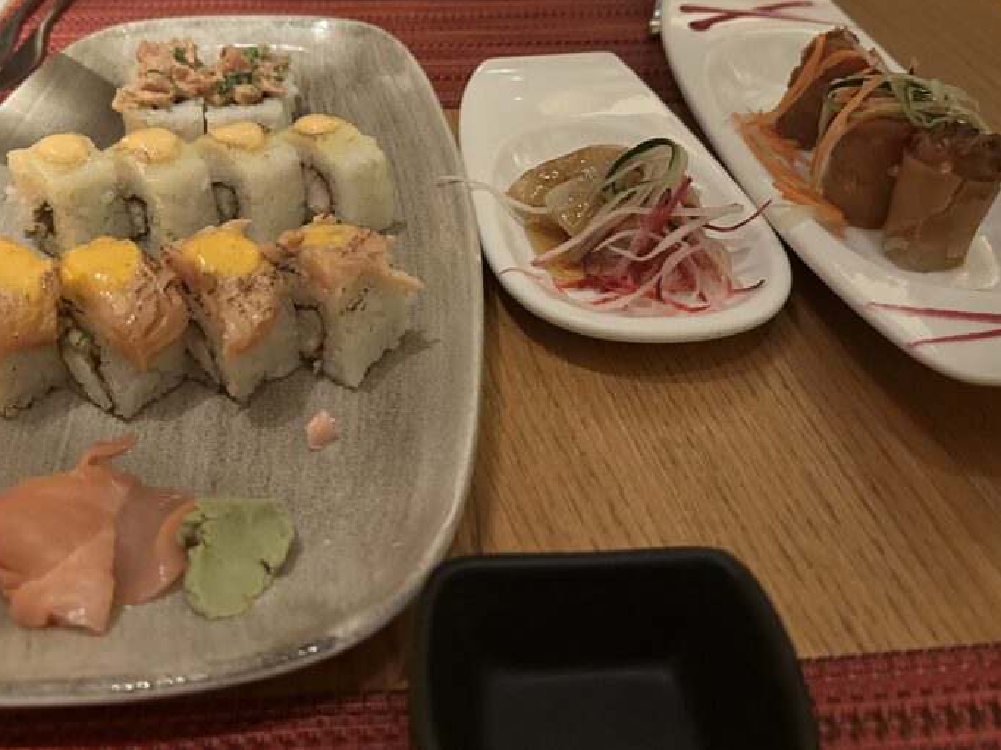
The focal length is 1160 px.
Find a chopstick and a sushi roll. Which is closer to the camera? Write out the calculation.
Chopstick: at (53, 13), depth ≈ 54.7 cm
Sushi roll: at (235, 310), depth ≈ 34.8 cm
Compare the depths: 34.8 < 54.7
Closer: sushi roll
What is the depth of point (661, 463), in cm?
34.7
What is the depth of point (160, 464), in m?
0.345
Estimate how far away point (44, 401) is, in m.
0.360
